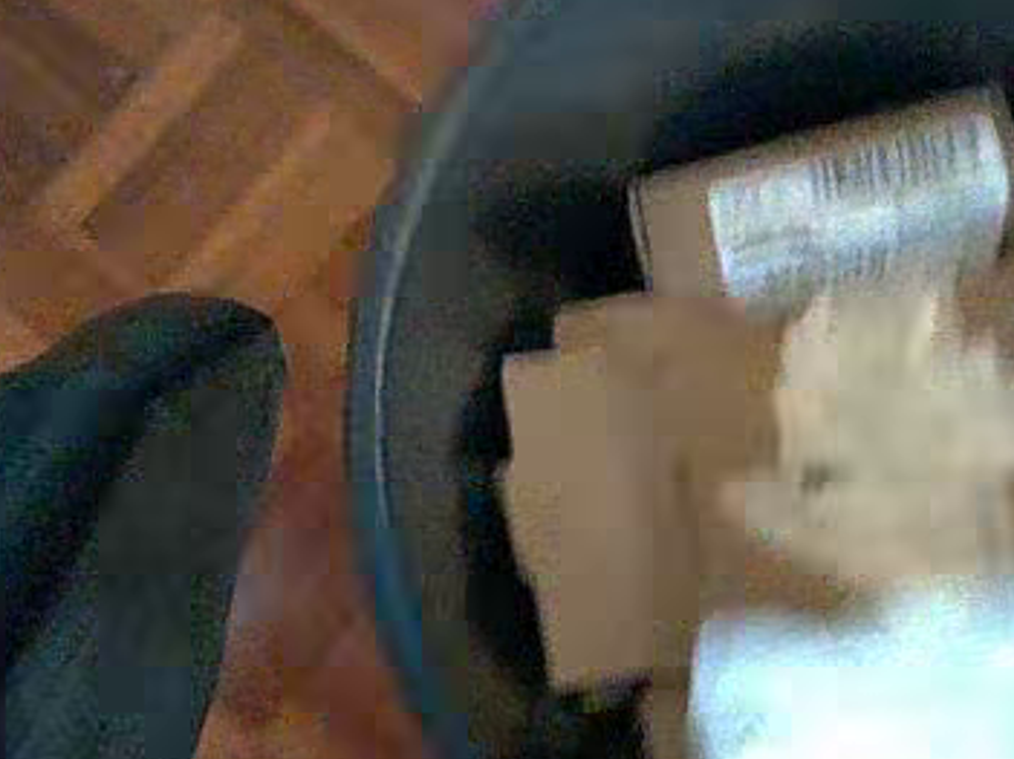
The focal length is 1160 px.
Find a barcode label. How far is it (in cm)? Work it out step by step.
Position in the image: (845, 209)
Edge pixels: (716, 245), (1009, 180)
Size in the image = √((1009 − 716)² + (245 − 180)²) = 300 px
Actual size ≈ 9.0 cm
Distance = focal length × actual size / size in the image = 1160 × 9.0 / 300 = 34.8 cm
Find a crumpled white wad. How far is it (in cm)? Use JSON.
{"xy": [911, 743], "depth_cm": 29.6}
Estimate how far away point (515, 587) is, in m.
0.330
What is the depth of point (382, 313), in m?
0.273
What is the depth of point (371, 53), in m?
0.625
